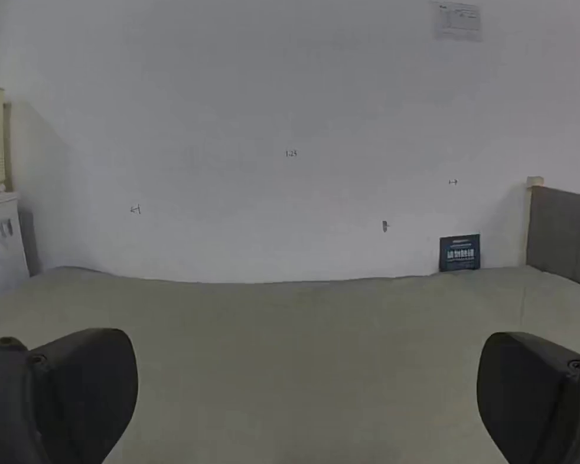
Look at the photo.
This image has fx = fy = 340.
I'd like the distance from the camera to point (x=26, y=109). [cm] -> 120.2 cm.
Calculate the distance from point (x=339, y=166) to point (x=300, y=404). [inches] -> 32.4 in.
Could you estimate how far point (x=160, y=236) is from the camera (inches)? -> 50.5 in.
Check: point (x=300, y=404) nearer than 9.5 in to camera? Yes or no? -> No.
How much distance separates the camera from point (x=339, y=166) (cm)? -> 117.4 cm.
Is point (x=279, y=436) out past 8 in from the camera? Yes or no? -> Yes.
